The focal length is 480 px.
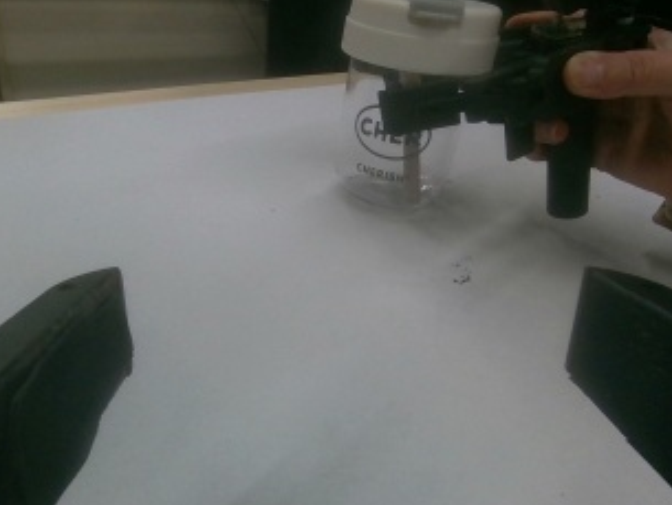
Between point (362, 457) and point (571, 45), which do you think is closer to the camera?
point (362, 457)

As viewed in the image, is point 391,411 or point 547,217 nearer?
point 391,411

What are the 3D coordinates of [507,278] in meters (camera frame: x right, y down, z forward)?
(0.093, 0.015, 0.269)

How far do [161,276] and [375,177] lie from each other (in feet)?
0.439

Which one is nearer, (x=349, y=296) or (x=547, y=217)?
(x=349, y=296)

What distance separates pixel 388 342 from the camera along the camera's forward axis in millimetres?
208

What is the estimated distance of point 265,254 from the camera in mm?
247

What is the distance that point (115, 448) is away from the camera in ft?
0.470

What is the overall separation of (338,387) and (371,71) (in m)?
0.164

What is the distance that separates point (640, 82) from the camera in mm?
221

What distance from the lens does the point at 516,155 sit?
0.273 metres

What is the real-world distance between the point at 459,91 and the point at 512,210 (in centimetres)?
13.2

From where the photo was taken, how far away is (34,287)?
0.639ft

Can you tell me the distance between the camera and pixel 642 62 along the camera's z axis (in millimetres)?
220

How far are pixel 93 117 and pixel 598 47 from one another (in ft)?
1.106

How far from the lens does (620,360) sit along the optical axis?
0.086 meters

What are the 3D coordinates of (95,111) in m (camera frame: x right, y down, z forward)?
(-0.194, -0.114, 0.371)

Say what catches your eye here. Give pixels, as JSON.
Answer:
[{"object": "clear jar", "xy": [399, 146]}]
